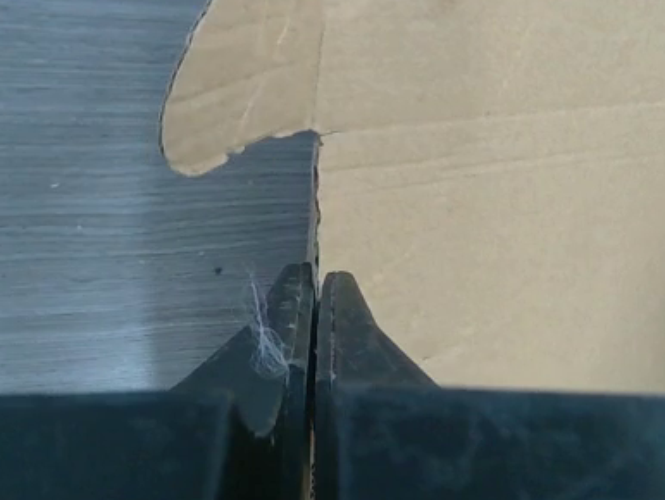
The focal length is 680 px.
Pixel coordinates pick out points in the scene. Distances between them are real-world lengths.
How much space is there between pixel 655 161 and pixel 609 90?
41 millimetres

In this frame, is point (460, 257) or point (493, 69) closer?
point (493, 69)

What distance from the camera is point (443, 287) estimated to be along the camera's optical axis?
207mm

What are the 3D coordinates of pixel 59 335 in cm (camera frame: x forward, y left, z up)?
(30.9, 12.5, -3.9)

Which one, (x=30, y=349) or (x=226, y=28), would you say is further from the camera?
(x=30, y=349)

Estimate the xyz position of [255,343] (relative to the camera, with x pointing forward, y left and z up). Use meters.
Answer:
(0.101, 0.011, -0.014)

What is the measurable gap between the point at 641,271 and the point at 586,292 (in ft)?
0.089

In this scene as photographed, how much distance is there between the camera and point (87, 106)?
31.0 centimetres

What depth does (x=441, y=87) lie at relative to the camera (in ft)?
0.563

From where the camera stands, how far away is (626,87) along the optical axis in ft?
0.679

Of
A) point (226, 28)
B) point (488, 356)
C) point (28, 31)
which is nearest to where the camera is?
point (226, 28)

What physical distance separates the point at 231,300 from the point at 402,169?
0.178 metres

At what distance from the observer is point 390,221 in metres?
0.185

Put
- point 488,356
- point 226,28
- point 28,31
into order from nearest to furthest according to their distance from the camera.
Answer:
1. point 226,28
2. point 488,356
3. point 28,31

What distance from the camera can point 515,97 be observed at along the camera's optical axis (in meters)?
0.186

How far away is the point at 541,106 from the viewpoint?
7.60 inches

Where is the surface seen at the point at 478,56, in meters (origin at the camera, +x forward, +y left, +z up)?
(0.173, -0.038, 0.050)

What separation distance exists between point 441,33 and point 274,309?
0.283 ft

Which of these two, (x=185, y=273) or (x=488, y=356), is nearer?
(x=488, y=356)

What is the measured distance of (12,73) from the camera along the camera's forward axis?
0.979 ft

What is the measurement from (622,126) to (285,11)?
12.8cm

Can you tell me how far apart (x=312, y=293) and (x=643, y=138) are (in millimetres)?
149

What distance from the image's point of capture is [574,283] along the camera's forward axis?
0.777 feet
